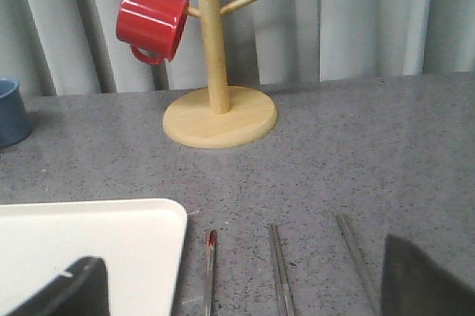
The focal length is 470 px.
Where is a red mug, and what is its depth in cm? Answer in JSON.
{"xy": [150, 23], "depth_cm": 51.5}
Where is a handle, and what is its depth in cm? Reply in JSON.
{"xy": [210, 238], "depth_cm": 42.9}
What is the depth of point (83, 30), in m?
0.682
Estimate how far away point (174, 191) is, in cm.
49.5
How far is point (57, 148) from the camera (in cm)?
58.0
